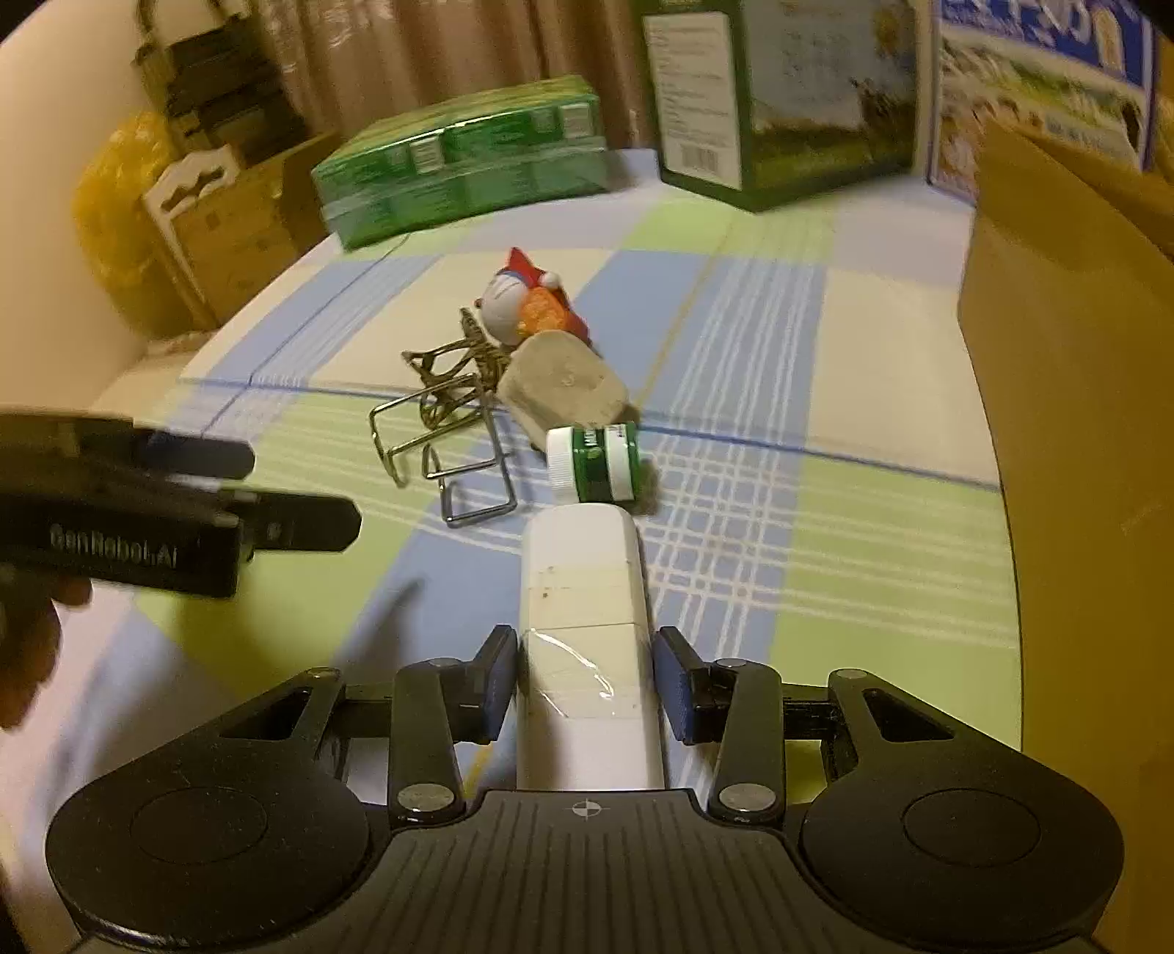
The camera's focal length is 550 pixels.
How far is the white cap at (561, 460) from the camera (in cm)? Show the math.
Actual size: about 2.7 cm
Endpoints: (559, 427), (565, 503)
Size in the image = sqrt((565 - 559)^2 + (503 - 427)^2) = 76 px
Distance from the camera = focal length * actual size / size in the image = 550 * 2.7 / 76 = 19.5 cm
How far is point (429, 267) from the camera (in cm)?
39.1
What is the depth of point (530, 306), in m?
0.25
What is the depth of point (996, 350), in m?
0.19
